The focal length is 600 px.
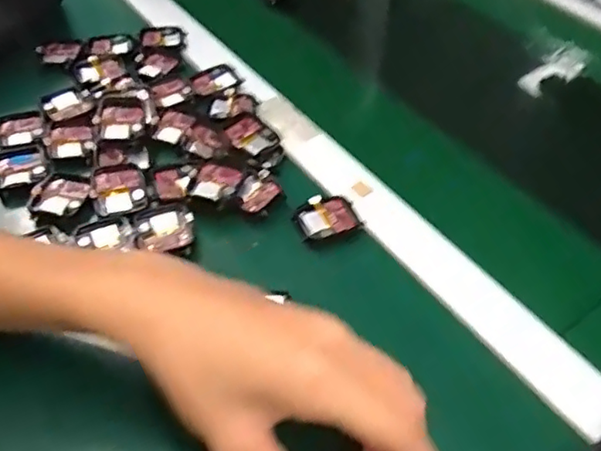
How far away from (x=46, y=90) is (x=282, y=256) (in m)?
0.276

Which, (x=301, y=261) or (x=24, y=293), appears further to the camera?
(x=301, y=261)

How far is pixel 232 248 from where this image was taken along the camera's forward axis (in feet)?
1.392

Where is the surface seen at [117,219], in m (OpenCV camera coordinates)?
(-0.129, -0.004, 0.435)

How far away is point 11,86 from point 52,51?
0.060 meters

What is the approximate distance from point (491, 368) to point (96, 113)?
1.158 feet

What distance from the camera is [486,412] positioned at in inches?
13.30

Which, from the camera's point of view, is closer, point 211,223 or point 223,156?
point 211,223

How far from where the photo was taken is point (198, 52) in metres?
0.583

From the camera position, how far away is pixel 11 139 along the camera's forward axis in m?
0.490

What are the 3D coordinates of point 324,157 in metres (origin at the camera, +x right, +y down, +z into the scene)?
(0.019, -0.056, 0.491)

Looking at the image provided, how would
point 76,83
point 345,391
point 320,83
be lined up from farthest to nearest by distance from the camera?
point 320,83, point 76,83, point 345,391

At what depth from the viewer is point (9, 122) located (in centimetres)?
50.3

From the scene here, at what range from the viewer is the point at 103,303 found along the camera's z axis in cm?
29.8

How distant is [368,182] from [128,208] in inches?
7.18

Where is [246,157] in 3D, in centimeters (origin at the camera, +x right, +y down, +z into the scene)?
(-4.2, -5.3, 46.8)

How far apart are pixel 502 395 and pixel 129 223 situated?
0.271 m

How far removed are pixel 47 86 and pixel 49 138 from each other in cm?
7.8

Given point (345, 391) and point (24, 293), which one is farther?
point (24, 293)

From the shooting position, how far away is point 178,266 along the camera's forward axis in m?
0.317

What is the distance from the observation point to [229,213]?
1.435 feet

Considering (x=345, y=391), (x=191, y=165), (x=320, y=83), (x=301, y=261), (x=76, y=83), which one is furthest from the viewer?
(x=320, y=83)

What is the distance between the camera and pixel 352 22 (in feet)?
3.687
